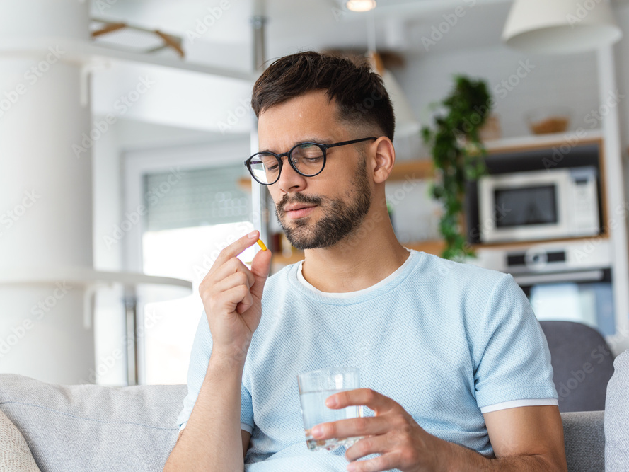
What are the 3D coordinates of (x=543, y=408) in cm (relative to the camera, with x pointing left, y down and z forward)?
(-41, 31, 138)

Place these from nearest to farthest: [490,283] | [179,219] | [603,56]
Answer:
[490,283] < [603,56] < [179,219]

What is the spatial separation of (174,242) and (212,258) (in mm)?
472

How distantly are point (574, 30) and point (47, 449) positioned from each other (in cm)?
249

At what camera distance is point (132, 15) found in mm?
3105

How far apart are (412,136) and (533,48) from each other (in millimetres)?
2318

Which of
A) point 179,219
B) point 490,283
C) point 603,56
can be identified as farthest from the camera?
point 179,219

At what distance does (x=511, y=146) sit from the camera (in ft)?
15.7

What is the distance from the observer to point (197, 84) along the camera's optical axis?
112 inches

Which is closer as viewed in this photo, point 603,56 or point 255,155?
point 255,155

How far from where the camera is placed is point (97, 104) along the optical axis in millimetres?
3326

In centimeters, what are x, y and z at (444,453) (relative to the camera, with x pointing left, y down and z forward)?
(-21, 34, 122)

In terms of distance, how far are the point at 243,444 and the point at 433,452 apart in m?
0.51

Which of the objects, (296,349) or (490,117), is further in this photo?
(490,117)

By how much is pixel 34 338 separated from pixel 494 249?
3.06 meters

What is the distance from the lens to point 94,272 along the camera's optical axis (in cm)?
241

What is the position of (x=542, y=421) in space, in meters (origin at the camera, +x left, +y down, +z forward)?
(-0.40, 0.33, 1.37)

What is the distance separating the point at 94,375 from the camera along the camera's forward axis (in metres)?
2.61

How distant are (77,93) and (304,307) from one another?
146cm

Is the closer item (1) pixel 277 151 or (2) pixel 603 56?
(1) pixel 277 151

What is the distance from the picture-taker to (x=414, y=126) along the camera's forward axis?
163 inches

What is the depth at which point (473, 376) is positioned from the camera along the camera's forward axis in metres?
1.46

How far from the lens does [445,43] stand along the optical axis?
5.27 meters
